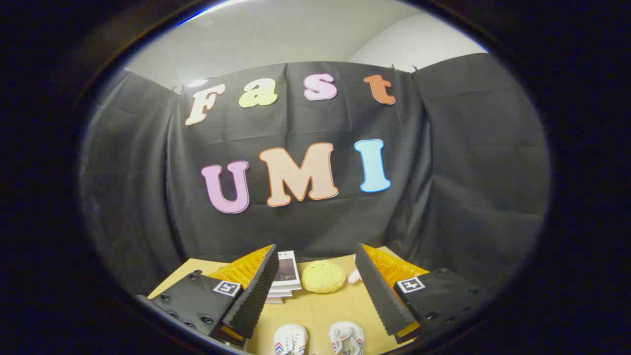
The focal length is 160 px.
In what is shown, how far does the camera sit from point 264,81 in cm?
76.1

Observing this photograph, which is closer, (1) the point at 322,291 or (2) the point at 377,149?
(1) the point at 322,291

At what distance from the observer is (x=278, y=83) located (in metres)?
0.77

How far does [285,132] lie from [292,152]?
132 millimetres

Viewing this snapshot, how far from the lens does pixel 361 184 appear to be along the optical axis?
851 mm

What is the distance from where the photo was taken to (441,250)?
0.62 m

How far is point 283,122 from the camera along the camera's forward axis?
2.598 ft

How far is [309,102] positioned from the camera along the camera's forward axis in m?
0.80

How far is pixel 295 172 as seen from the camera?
812 mm

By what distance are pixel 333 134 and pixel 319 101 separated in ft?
0.81

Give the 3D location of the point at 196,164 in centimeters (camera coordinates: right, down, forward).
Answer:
(-71.6, -13.1, 74.4)

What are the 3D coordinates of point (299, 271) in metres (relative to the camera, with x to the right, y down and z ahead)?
(-0.081, 0.418, 0.580)

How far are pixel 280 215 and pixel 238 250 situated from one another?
1.229 feet

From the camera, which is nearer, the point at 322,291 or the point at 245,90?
the point at 322,291

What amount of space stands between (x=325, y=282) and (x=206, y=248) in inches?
31.38

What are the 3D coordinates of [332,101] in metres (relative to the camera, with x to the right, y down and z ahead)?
(0.078, -0.545, 0.816)

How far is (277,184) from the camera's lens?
806 millimetres

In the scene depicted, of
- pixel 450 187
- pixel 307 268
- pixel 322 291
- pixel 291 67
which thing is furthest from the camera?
pixel 291 67

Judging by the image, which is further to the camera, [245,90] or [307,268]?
[245,90]

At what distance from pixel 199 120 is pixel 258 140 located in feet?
1.51

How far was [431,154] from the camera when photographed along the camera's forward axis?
81.2 centimetres

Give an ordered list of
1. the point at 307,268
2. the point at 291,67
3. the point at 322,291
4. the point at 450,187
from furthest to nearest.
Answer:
the point at 291,67 → the point at 450,187 → the point at 307,268 → the point at 322,291

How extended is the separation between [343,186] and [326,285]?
561 millimetres
